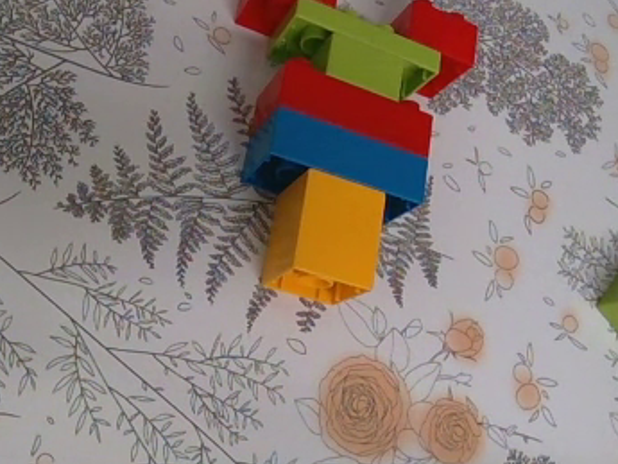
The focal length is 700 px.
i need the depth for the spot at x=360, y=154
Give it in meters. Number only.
0.26
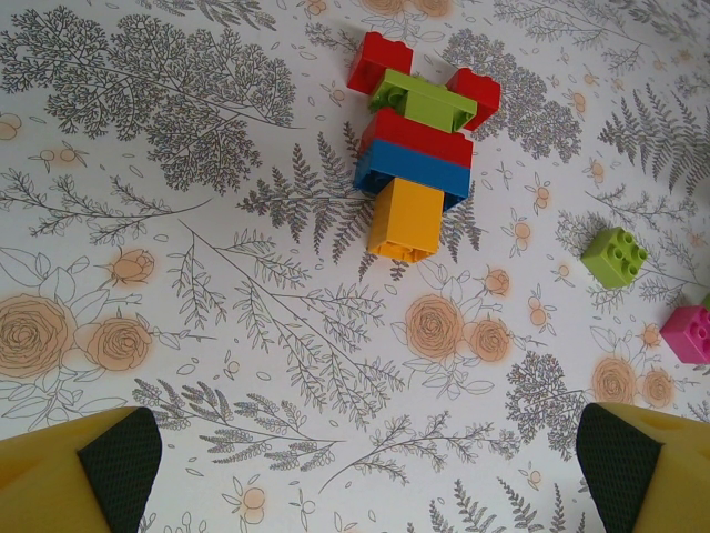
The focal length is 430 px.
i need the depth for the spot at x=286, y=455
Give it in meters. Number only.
0.23
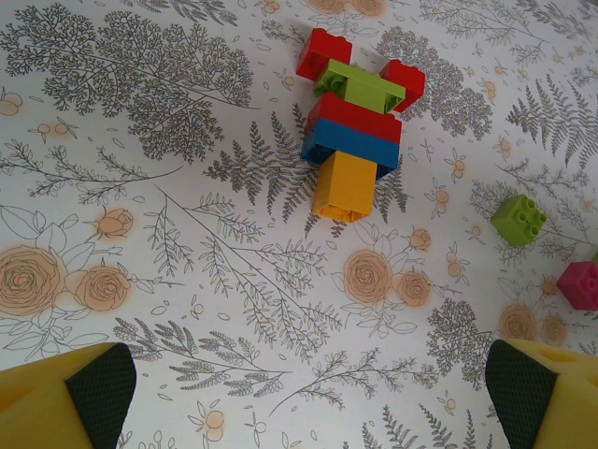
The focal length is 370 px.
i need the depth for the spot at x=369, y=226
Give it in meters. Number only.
0.28
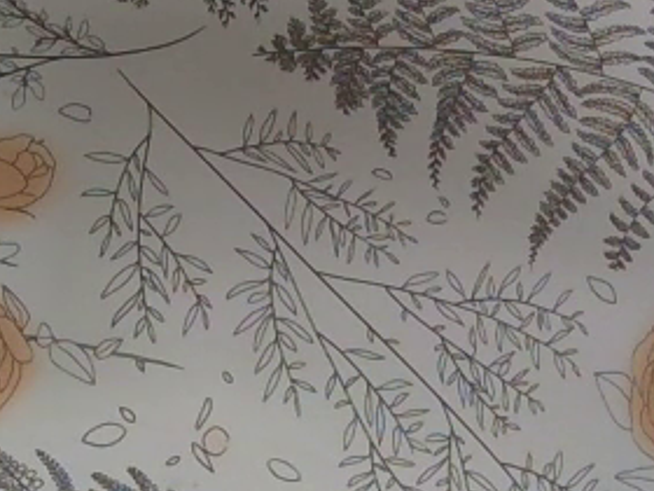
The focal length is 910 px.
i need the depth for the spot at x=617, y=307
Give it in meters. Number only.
0.23
